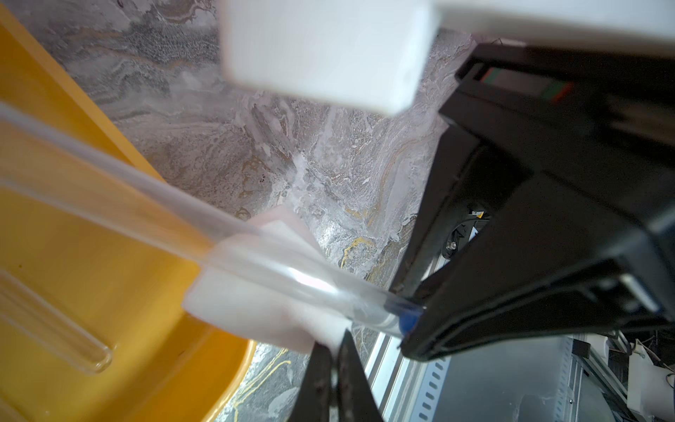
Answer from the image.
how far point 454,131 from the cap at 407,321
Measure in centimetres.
7.2 cm
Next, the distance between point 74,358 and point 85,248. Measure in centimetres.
6.2 cm
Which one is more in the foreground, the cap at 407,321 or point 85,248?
The cap at 407,321
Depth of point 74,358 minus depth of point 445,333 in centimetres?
6.0 cm
